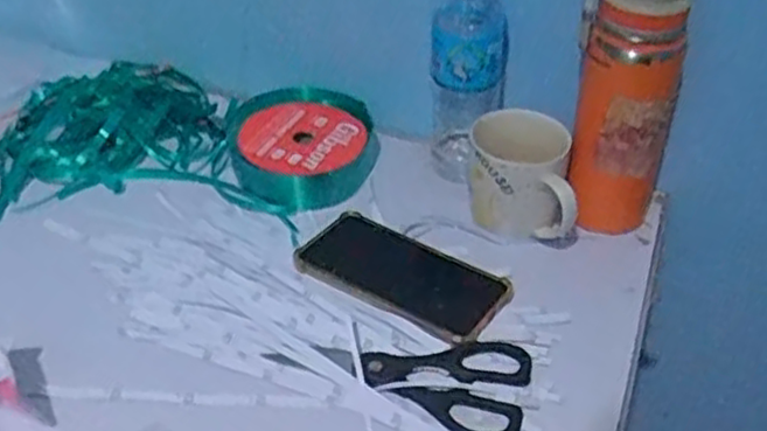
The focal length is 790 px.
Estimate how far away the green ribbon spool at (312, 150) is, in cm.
71.8
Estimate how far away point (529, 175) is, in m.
0.631
